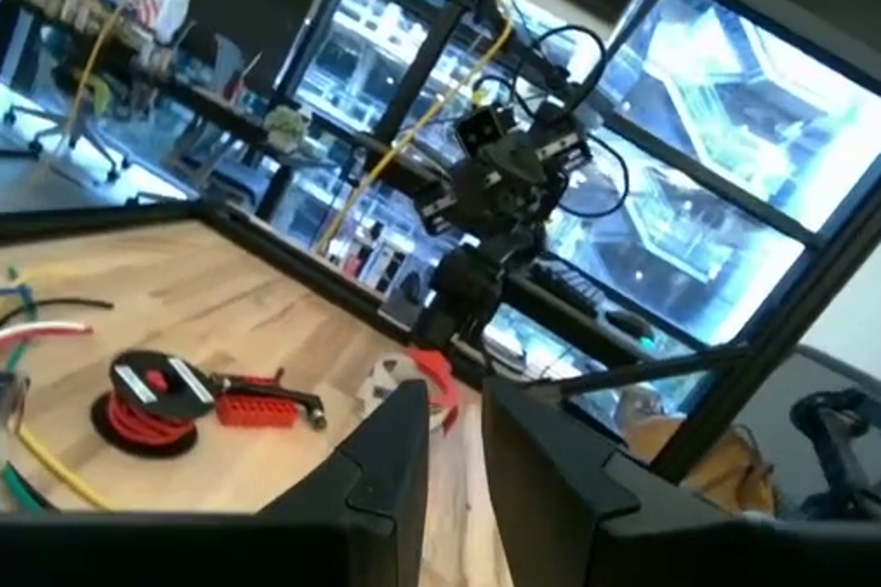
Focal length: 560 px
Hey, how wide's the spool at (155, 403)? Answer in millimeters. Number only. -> 56
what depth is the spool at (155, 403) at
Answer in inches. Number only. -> 13.0
